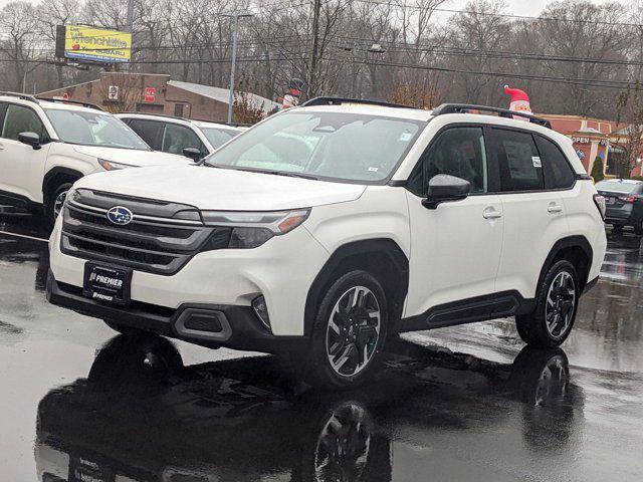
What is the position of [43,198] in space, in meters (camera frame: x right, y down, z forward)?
(-3.62, -0.56, 12.78)

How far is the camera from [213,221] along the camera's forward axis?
217 inches

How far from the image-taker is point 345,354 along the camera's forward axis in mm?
6059

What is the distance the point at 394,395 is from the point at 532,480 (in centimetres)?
154

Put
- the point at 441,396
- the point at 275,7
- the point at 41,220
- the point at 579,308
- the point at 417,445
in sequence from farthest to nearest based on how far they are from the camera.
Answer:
the point at 275,7 → the point at 41,220 → the point at 579,308 → the point at 441,396 → the point at 417,445

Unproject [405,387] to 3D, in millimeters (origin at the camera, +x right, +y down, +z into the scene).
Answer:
(551, 960, 6449)

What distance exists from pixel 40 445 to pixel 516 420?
9.30 ft

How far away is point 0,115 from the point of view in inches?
551

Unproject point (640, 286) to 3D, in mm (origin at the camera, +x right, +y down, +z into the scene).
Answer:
(4419, 633, 13602)

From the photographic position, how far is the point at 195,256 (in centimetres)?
548

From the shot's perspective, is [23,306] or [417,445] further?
[23,306]

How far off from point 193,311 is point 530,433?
2057 millimetres

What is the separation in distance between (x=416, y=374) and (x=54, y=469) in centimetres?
315

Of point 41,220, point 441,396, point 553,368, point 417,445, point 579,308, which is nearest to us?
point 417,445

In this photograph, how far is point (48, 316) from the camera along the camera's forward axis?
24.4 feet

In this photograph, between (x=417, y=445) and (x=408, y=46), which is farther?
(x=408, y=46)

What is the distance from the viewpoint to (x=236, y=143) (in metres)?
7.43

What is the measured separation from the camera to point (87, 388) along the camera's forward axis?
222 inches

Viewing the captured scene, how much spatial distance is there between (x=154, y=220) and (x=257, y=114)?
33.6 metres

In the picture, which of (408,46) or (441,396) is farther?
(408,46)

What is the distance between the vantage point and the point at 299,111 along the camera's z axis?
24.9ft

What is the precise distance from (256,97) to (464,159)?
54154mm

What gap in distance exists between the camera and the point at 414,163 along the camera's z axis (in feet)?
21.6
